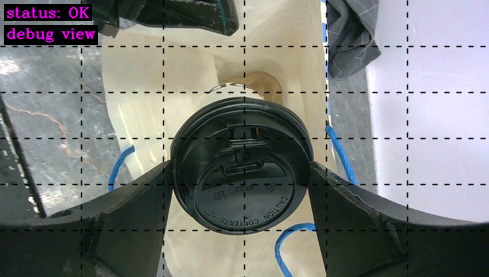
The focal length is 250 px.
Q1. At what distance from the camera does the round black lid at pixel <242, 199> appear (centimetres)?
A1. about 14.4 cm

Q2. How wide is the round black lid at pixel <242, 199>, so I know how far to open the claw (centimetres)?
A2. about 7.8 cm

